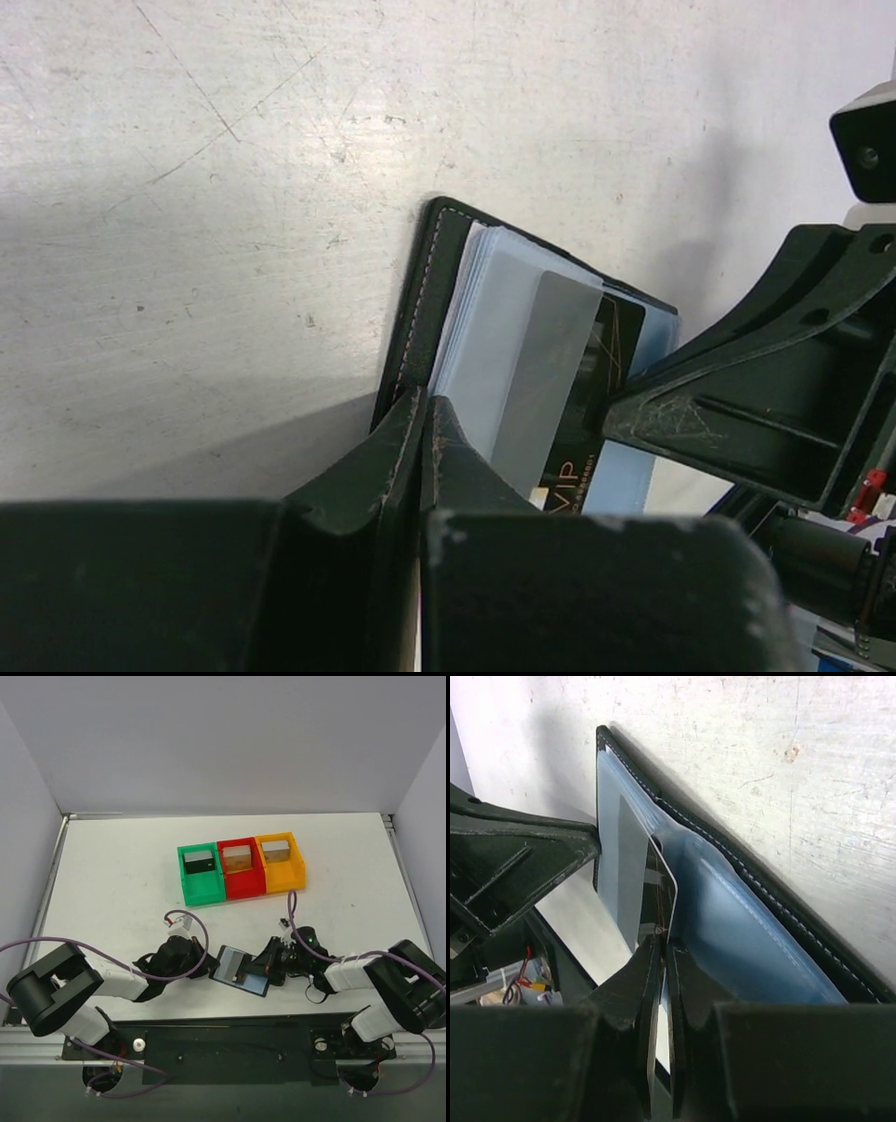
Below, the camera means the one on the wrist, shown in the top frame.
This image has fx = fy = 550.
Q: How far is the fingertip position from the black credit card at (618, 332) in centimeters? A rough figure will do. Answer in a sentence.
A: The black credit card at (618, 332) is located 9cm from the end effector's fingertips.
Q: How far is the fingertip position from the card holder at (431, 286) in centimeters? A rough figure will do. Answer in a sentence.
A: The card holder at (431, 286) is located 3cm from the end effector's fingertips.
